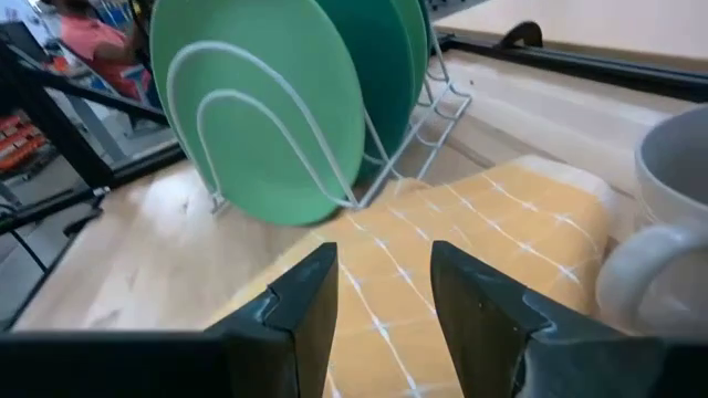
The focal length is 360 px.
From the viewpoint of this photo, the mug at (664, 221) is 16 centimeters away.
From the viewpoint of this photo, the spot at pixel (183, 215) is 49 centimeters away.
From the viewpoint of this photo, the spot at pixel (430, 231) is 27 centimeters away.
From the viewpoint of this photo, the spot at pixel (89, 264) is 47 centimeters away.
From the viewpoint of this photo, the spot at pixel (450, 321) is 9 centimeters away.
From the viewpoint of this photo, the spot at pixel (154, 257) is 43 centimeters away.
